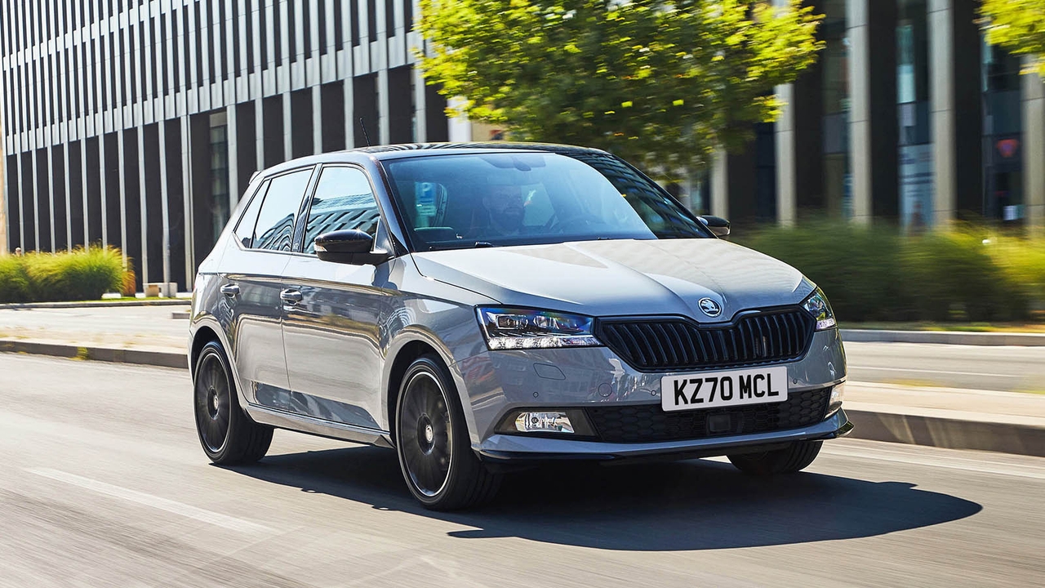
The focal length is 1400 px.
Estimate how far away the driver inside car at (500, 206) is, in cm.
648.8
